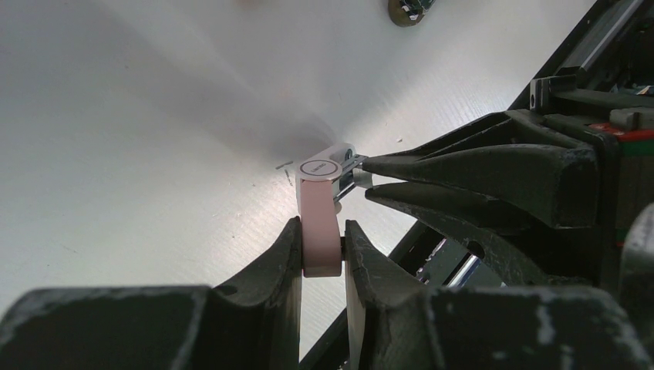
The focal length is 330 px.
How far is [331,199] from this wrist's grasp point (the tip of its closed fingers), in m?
0.01

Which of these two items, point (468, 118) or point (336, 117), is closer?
point (336, 117)

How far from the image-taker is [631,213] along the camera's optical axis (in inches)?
3.37

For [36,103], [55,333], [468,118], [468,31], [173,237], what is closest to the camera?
[55,333]

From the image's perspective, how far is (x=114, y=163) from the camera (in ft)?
0.59

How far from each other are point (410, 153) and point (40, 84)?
0.19 meters

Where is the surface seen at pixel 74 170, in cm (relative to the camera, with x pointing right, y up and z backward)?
(-13.5, 0.9, -17.4)

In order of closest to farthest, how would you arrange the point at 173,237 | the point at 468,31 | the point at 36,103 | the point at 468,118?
1. the point at 36,103
2. the point at 173,237
3. the point at 468,31
4. the point at 468,118

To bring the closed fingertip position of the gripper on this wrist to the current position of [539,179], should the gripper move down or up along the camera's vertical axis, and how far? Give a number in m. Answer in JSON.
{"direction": "up", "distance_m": 0.020}

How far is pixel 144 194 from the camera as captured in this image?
0.19 m

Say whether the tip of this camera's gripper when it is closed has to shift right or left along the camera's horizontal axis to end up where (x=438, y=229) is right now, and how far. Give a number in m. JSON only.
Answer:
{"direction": "right", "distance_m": 0.053}

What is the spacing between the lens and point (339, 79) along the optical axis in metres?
0.22

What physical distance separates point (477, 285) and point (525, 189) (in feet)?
0.94

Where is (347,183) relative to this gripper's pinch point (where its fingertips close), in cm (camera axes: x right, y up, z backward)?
(1.2, 2.0, -4.5)

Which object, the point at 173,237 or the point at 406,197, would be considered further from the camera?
the point at 173,237

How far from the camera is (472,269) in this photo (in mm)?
340

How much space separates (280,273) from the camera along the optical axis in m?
0.09

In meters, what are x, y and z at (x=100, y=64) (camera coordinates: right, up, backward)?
(-0.115, 0.062, -0.166)

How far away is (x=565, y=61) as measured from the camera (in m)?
0.33

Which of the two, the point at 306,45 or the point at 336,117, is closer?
the point at 306,45

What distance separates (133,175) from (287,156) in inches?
3.61

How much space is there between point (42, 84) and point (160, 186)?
0.07 metres

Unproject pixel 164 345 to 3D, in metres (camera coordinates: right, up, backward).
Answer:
(-0.016, -0.015, -0.031)

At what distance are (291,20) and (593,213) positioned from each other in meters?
0.18

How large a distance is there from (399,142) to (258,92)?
4.58 inches

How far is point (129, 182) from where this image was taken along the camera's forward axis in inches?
7.34

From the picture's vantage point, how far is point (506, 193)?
4.41 inches
